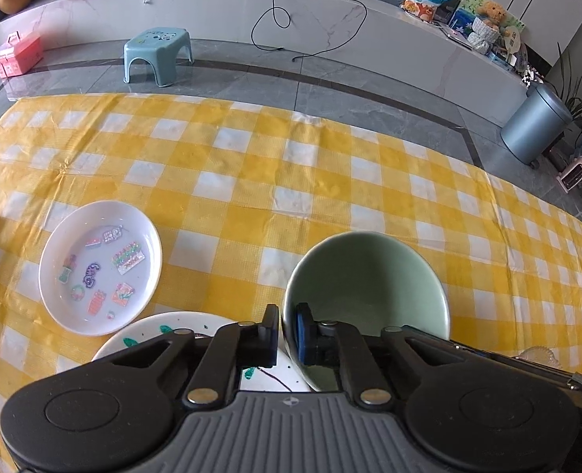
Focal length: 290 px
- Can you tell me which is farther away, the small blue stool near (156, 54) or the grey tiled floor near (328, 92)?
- the grey tiled floor
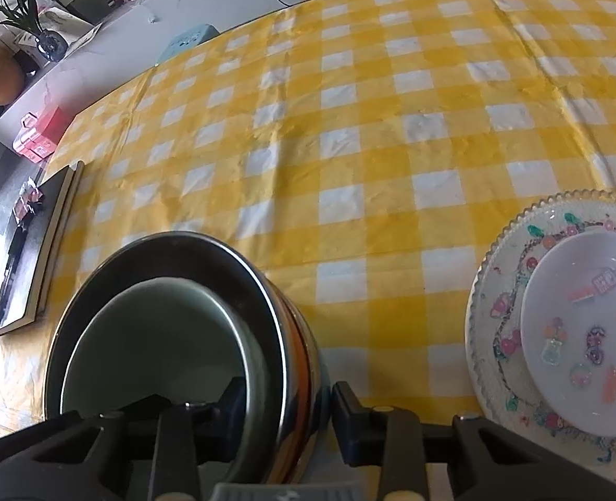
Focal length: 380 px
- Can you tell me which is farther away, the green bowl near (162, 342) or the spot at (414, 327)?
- the spot at (414, 327)
